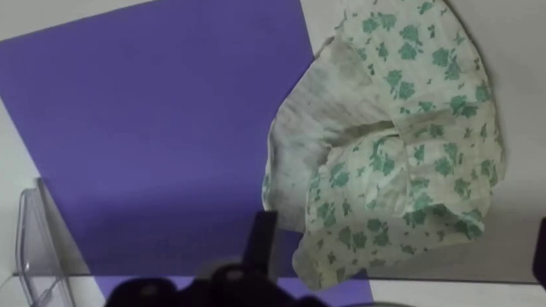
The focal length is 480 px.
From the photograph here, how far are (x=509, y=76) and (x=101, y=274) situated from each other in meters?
0.413

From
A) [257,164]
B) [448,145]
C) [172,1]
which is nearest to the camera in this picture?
[448,145]

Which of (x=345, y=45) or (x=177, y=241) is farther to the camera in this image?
(x=177, y=241)

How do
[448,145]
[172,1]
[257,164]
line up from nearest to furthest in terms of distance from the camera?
1. [448,145]
2. [172,1]
3. [257,164]

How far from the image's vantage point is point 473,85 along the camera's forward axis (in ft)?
1.183

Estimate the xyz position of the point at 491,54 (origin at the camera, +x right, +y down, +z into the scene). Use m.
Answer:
(0.174, -0.079, 0.372)

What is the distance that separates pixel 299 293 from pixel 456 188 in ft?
0.647

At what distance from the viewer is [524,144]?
1.299 feet

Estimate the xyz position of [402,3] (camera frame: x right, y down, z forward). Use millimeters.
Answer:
(96, -111, 353)

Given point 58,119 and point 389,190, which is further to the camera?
point 58,119

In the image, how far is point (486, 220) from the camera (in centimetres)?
42.6

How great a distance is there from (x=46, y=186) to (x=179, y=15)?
0.654ft

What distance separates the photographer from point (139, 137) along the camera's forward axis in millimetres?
425

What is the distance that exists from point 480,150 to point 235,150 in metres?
0.203

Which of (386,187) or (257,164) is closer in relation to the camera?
(386,187)

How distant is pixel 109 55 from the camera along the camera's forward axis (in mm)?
402

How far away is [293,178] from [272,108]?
64mm

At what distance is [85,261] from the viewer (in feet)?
1.564

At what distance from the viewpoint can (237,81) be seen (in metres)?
0.399

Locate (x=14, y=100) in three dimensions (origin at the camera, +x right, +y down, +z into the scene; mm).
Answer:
(-213, -43, 424)

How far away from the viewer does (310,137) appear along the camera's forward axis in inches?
15.84

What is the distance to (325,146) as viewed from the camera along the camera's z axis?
0.400 m

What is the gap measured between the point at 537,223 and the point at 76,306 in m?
0.457
